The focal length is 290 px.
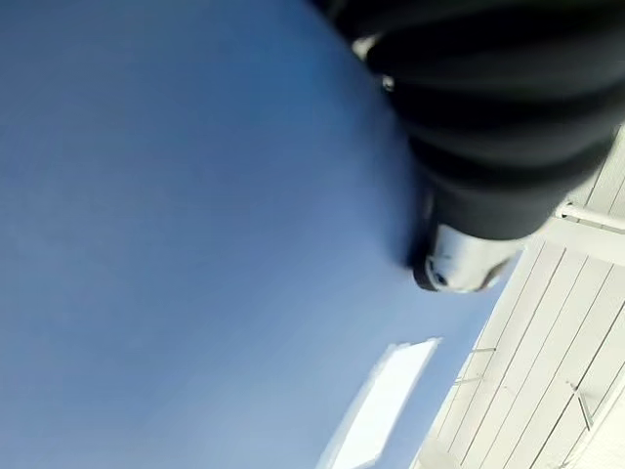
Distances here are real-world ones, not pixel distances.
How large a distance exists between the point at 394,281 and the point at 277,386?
0.036m

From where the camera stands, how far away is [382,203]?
61 mm

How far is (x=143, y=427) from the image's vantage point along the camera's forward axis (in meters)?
0.050

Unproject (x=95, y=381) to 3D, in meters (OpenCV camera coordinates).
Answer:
(-0.034, 0.021, 0.045)

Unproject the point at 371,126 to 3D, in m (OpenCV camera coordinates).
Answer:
(0.009, -0.021, 0.053)

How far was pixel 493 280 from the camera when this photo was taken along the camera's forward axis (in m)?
0.070

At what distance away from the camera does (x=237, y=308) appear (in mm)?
53

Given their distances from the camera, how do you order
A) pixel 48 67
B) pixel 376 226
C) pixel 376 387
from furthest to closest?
pixel 376 387 → pixel 376 226 → pixel 48 67

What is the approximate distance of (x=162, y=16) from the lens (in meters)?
0.035

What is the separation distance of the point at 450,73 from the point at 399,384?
0.296 feet

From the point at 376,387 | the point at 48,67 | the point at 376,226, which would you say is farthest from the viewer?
the point at 376,387

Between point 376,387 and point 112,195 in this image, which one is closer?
point 112,195

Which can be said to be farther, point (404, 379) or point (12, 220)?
point (404, 379)

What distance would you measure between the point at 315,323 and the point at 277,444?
0.103ft

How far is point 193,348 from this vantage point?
5.1 centimetres

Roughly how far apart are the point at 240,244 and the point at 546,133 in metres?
0.048

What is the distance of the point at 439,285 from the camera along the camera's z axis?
72 millimetres

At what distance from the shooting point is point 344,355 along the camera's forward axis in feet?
0.239

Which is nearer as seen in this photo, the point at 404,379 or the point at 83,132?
the point at 83,132

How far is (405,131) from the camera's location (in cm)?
5.6

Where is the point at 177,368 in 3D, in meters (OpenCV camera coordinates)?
(-0.025, 0.022, 0.051)

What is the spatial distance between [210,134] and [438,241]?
49mm
